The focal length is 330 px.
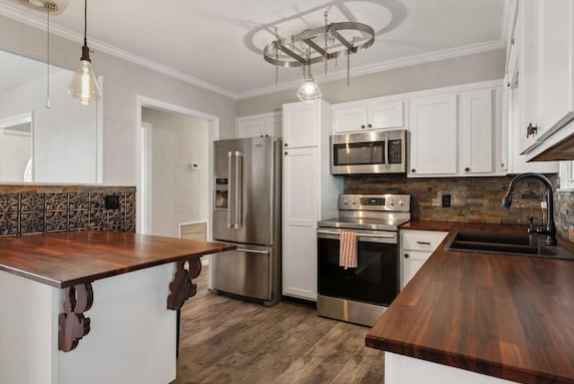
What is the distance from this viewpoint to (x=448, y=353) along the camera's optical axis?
2.13 feet

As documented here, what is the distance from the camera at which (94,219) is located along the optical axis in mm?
2798

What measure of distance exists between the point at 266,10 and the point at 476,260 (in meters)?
2.07

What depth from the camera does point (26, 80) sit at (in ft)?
8.44

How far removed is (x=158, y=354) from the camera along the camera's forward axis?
5.87 ft

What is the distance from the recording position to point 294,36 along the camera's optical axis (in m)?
2.32

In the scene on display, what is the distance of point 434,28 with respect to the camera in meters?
2.59

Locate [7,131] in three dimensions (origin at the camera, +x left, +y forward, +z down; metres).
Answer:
(2.02, 2.49, -0.44)

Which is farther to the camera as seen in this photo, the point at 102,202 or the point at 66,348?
the point at 102,202

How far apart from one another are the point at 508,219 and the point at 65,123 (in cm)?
386

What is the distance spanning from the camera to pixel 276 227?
360 centimetres

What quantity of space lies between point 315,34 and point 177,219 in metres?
3.54

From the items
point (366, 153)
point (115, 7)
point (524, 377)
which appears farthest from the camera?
point (366, 153)

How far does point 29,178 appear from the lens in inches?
98.6

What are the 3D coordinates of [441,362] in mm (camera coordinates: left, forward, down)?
(-306, 654, 337)

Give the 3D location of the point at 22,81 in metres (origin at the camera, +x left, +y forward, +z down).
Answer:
(1.97, 2.55, -0.82)

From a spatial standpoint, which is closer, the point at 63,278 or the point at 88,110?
the point at 63,278

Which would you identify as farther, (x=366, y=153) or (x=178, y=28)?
(x=366, y=153)

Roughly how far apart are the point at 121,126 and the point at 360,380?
279cm

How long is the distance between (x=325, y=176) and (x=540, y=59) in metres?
2.50

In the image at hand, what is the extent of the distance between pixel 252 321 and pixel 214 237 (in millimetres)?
1159

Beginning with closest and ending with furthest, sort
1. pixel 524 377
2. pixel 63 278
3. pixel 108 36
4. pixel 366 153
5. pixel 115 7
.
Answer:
pixel 524 377 < pixel 63 278 < pixel 115 7 < pixel 108 36 < pixel 366 153

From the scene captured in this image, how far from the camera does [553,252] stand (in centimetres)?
161
